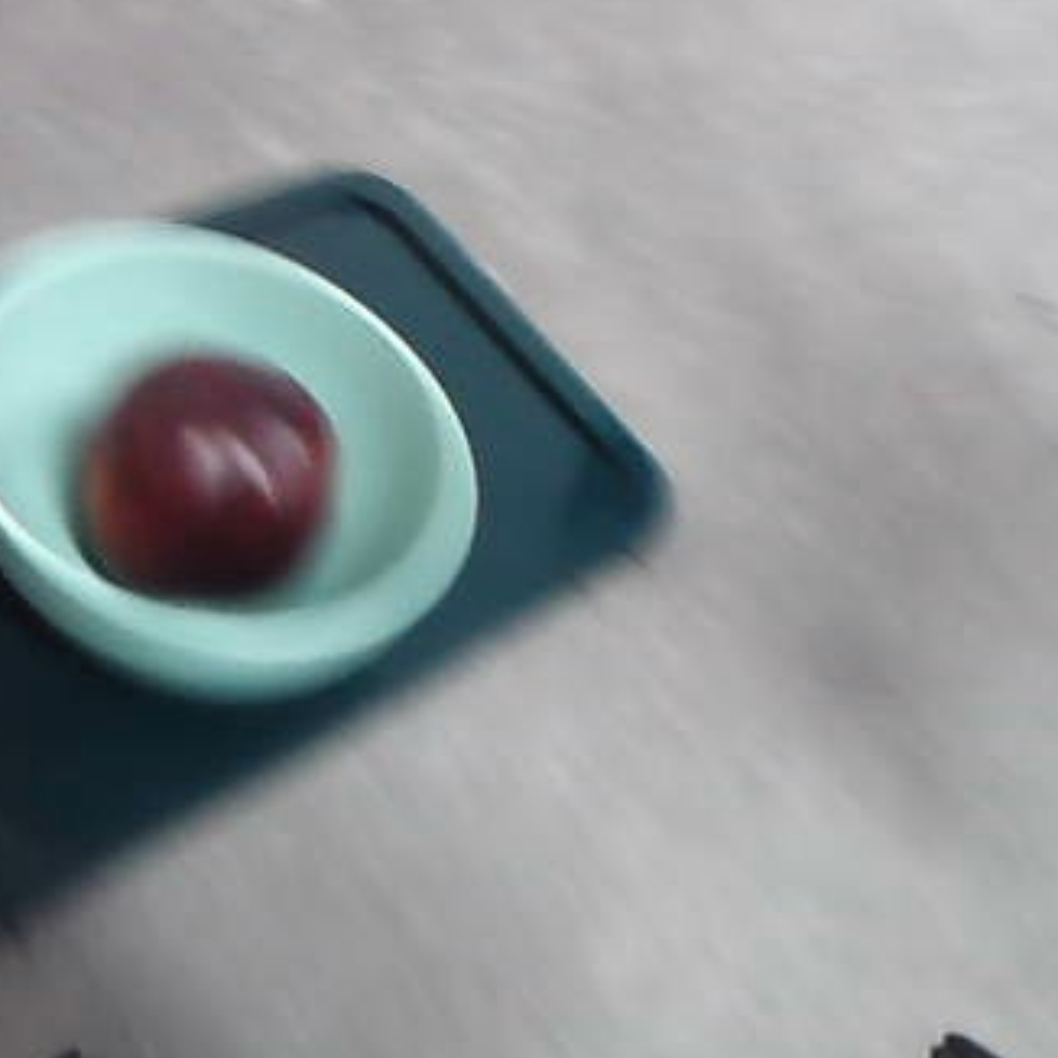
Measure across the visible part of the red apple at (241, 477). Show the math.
Physical size ≈ 5.9 cm
Edge pixels: (82, 477), (332, 477)
Apparent size = 332 - 82 = 250 px
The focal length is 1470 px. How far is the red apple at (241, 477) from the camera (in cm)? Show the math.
Distance from the camera = focal length * physical size / apparent size = 1470 * 5.9 / 250 = 34.7 cm
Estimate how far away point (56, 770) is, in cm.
34.9
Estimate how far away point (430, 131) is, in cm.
52.0
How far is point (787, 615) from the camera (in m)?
0.46
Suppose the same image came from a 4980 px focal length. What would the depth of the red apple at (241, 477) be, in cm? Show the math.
Distance from the camera = focal length * physical size / apparent size = 4980 * 5.9 / 250 = 117.5 cm
